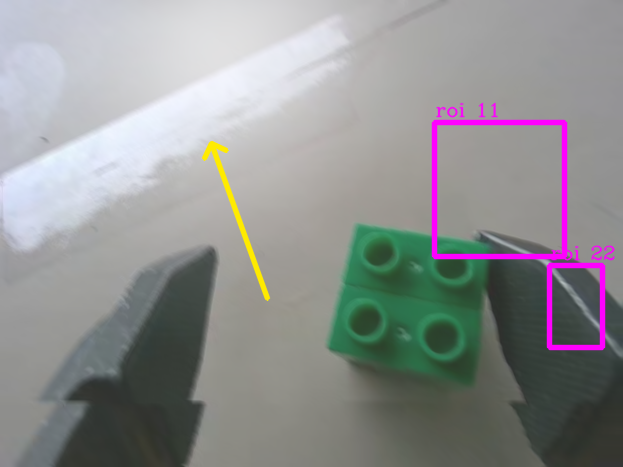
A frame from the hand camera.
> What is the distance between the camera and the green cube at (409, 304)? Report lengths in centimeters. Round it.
approximately 9 centimetres
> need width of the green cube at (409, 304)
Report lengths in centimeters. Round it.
approximately 3 centimetres
